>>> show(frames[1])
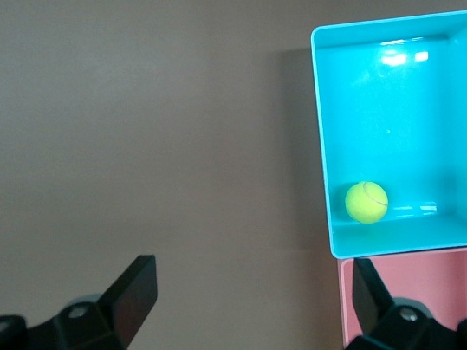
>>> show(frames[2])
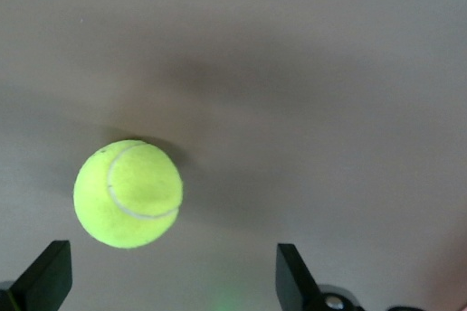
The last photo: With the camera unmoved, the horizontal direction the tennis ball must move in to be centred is right.
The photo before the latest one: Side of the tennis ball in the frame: right.
